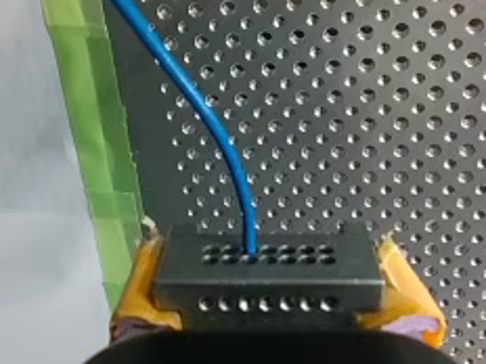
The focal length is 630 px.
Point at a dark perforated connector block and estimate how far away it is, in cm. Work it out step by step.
Position in the image: (294, 287)
Edges: (155, 279), (380, 276)
Size in the image = sqrt((380 - 155)**2 + (279 - 276)**2) = 225 px
Real size ~ 4.3 cm
Depth = focal length * real size / size in the image = 630 * 4.3 / 225 = 12.0 cm
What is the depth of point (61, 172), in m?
0.470
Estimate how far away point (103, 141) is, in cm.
44.4
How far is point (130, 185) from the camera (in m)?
0.461
